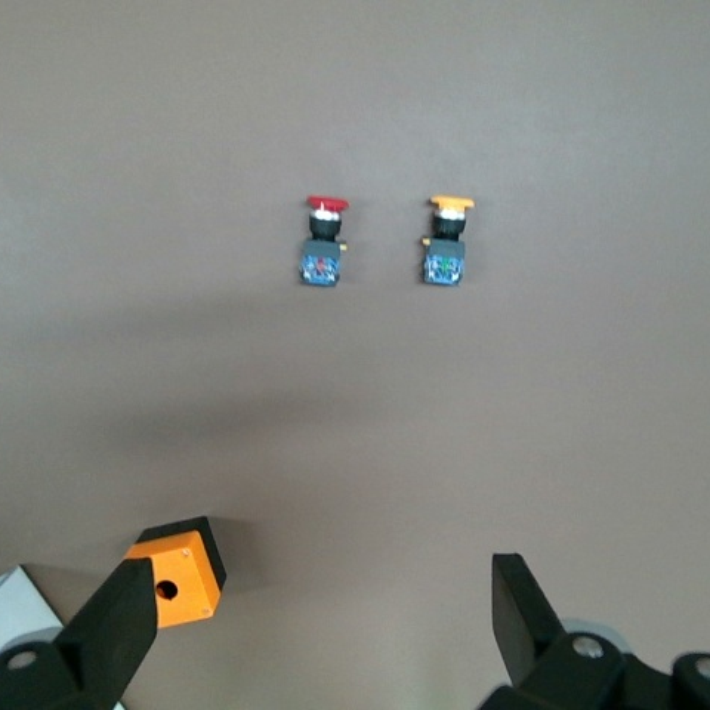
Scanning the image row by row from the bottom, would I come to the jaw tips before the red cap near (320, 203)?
yes
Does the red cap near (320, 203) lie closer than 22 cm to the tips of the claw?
no
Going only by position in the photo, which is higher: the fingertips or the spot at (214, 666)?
the fingertips
